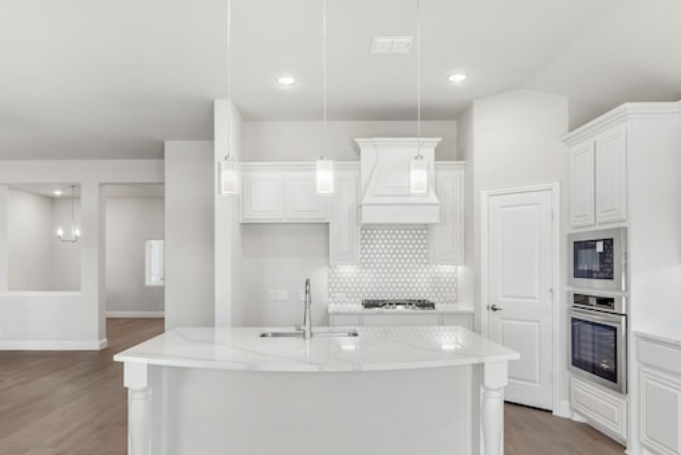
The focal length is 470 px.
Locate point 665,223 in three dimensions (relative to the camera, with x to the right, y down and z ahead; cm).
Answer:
(225, -2, 332)

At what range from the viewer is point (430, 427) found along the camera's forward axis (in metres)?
2.61

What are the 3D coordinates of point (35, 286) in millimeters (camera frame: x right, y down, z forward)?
(-6936, 1347, 10339)

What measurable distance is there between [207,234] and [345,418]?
3885 millimetres

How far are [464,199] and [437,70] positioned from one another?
1.43 metres

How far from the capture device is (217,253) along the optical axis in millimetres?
4399

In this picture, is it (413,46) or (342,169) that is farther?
(342,169)

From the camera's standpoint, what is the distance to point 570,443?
3405 millimetres

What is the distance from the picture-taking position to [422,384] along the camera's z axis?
2616mm

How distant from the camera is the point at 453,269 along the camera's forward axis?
16.6 ft

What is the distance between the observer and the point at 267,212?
4.83 metres

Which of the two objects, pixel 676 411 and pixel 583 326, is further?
pixel 583 326

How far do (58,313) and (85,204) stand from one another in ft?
5.42

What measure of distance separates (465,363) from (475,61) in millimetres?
2522

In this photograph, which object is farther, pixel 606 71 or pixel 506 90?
pixel 506 90

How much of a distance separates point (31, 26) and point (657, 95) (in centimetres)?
454

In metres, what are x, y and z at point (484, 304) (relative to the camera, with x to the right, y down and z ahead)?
(1.37, 0.73, 4.46)

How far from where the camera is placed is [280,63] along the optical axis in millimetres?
3731

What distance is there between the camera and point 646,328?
325 cm

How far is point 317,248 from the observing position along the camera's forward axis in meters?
5.17

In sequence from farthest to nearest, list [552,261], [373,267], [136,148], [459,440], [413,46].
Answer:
[136,148] > [373,267] > [552,261] > [413,46] > [459,440]

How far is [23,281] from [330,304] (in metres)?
8.42

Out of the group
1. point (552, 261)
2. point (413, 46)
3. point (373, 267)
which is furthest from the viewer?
point (373, 267)
